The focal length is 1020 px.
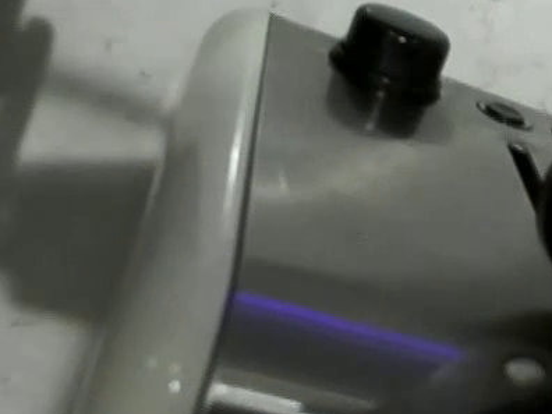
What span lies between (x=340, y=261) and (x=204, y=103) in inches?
2.71

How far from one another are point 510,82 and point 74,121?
130 mm

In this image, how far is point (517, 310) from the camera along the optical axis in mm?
169

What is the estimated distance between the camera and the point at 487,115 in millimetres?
260

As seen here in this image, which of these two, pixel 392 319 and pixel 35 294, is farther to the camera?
pixel 35 294

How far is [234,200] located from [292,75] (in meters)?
0.070

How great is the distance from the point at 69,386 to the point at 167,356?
0.222m

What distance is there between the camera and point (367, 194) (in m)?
0.188

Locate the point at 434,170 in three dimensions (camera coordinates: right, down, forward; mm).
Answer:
(33, -8, 211)

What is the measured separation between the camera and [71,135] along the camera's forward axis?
1.044ft

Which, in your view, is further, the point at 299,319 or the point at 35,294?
the point at 35,294

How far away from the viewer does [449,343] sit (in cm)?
15.2

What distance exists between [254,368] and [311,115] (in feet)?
0.282

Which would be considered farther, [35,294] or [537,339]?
[35,294]

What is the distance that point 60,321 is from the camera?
1.131 feet

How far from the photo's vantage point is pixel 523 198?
215 millimetres

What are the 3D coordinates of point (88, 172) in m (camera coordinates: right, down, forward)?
(-0.054, -0.011, 0.323)

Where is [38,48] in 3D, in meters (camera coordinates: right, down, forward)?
(-0.065, -0.045, 0.308)

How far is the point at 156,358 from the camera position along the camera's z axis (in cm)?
14.3

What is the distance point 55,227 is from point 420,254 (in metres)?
0.181

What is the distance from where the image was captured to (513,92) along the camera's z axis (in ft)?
1.009
